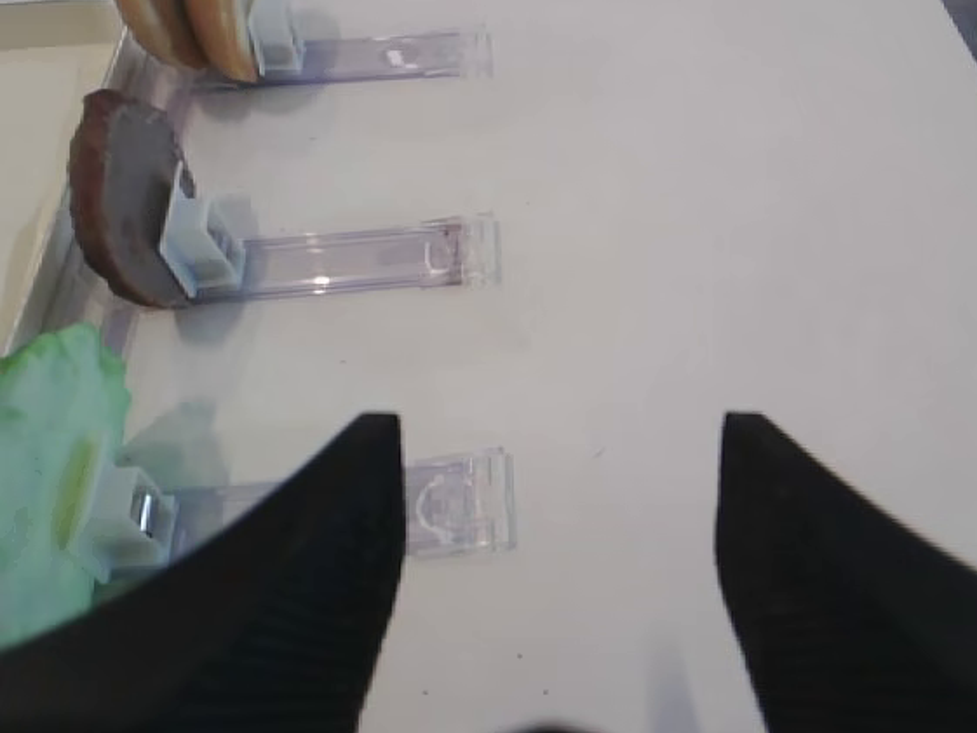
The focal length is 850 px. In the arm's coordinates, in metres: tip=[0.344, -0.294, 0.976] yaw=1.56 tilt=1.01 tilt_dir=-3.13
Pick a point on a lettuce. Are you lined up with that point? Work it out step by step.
Lettuce: pixel (54, 476)
Spot straight below the gripper: (580, 725)
Error right in the picture ≈ -0.168 m
Error up in the picture ≈ 0.065 m
Picture right, in the arm's axes = (cos(yaw), sin(yaw)) = (cos(1.56), sin(1.56)) = (0.011, 1.000)
Picture up, in the arm's axes = (-sin(yaw), cos(yaw)) = (-1.000, 0.011)
Move = error right × picture right + error up × picture up = -0.168 × (0.011, 1.000) + 0.065 × (-1.000, 0.011) = (-0.067, -0.167) m
Goal = tip + move = (0.344, -0.294) + (-0.067, -0.167) = (0.277, -0.461) m
Length of the move = √((-0.067)² + (-0.167)²) = 0.180 m
Lined up (within 0.02 m)? 0.180 ≥ 0.02, so no
